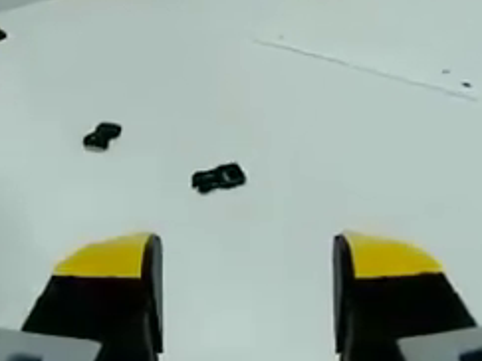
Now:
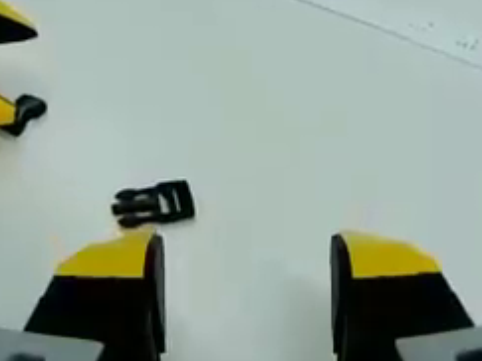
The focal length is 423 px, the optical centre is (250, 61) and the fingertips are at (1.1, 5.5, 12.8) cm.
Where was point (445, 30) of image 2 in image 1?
[412, 65]
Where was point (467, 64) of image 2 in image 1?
[435, 90]
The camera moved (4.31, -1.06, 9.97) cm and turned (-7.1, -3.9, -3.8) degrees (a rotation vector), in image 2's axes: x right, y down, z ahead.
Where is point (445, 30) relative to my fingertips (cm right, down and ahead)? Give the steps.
Match in image 1: (412, 65)
Lens distortion: too large to triangulate
Depth ≈ 32.3 cm
Right of the camera ≈ 16.1 cm
Down from the camera ≈ -2.5 cm
From the fingertips = (right, down, depth) - fingertips = (16.1, -2.5, 32.3) - (1.1, 5.5, 12.8) = (15.0, -8.0, 19.5) cm
Is that point where the fingertips would close? no
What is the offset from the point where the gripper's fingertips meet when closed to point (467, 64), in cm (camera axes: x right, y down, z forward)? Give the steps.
Match in image 1: (435, 90)
Lens distortion: too large to triangulate
Depth ≈ 27.6 cm
Right of the camera ≈ 15.6 cm
Down from the camera ≈ 0.2 cm
From the fingertips = (right, down, depth) - fingertips = (15.6, 0.2, 27.6) - (1.1, 5.5, 12.8) = (14.5, -5.3, 14.8) cm
Is that point where the fingertips would close? no
